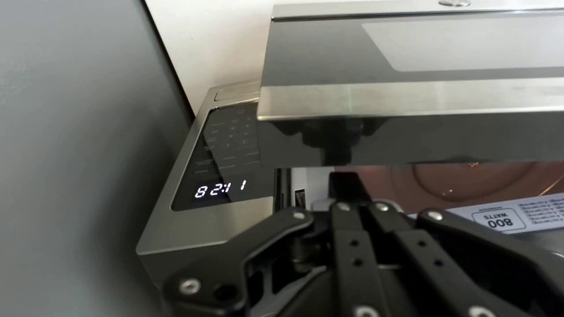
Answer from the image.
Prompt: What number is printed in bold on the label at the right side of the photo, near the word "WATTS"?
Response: The label has the number 800 printed on it, appearing upside down.

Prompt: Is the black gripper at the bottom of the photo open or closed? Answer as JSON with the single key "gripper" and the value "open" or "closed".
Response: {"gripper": "closed"}

Prompt: Check if the door seen at column 397, row 94 is closer to camera than the surface at column 402, row 228. Answer yes or no.
Response: No.

Prompt: From the door seen at column 397, row 94, how far is the surface at column 313, row 157?
Response: 6 cm.

Prompt: Work out how far the surface at column 376, row 108 is from the camera's viewpoint.
Response: 16 cm.

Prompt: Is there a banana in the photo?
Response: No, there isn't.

